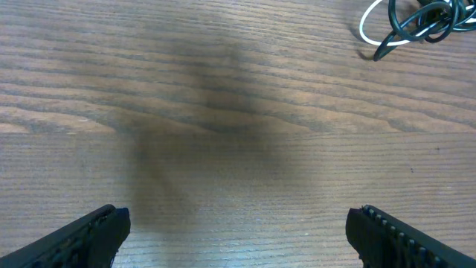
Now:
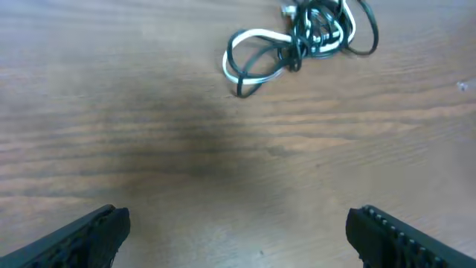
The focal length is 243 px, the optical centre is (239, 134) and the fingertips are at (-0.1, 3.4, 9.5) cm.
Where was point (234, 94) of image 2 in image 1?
[361, 55]
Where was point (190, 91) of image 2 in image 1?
[315, 43]
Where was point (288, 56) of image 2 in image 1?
[435, 22]
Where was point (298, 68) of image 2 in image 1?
[441, 38]
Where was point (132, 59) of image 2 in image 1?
out of view
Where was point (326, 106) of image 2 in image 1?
[455, 88]
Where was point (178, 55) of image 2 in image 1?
[306, 2]
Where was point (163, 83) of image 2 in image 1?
[288, 29]
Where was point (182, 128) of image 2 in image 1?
[304, 78]
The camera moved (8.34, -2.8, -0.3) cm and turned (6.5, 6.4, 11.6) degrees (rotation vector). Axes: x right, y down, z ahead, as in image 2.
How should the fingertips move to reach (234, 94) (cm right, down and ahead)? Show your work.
In image 1: (361, 55)
Lens distortion: small
Without the rotation = (361, 55) rotated by (-6.5, -6.4, -11.6) degrees = (311, 69)
Parallax in x = 311 - 234 = 77 px
Pixels from centre = 311 - 239 = 72 px
Depth = (focal length · move right - pixels from centre · move ahead) / parallax = (243 · 8.34 - 72 · (-0.3)) / 77 = (2026.62 - (-21.6)) / 77 = 2048.22 / 77 = 26.6 cm
Right of the camera = (x - centre x) · depth / focal length = (234 - 239) · 26.6 / 243 = -0.5 cm
Down from the camera = (y - centre y) · depth / focal length = (94 - 134) · 26.6 / 243 = -4.4 cm
From the fingertips = (right, down, depth) - fingertips = (-0.5, -4.4, 26.6) - (-0.1, 3.4, 9.5) = (-0.4, -7.8, 17.1) cm
Would the fingertips close on that exact spot? no
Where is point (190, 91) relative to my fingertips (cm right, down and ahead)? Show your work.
In image 1: (315, 43)
Lens distortion: small
Without the rotation = (315, 43) rotated by (-6.5, -6.4, -11.6) degrees = (268, 65)
Parallax in x = 268 - 190 = 78 px
Pixels from centre = 268 - 239 = 29 px
Depth = (focal length · move right - pixels from centre · move ahead) / parallax = (243 · 8.34 - 29 · (-0.3)) / 78 = (2026.62 - (-8.7)) / 78 = 2035.32 / 78 = 26.1 cm
Right of the camera = (x - centre x) · depth / focal length = (190 - 239) · 26.1 / 243 = -5.3 cm
Down from the camera = (y - centre y) · depth / focal length = (91 - 134) · 26.1 / 243 = -4.6 cm
From the fingertips = (right, down, depth) - fingertips = (-5.3, -4.6, 26.1) - (-0.1, 3.4, 9.5) = (-5.2, -8.0, 16.6) cm
Would the fingertips close on that exact spot? no
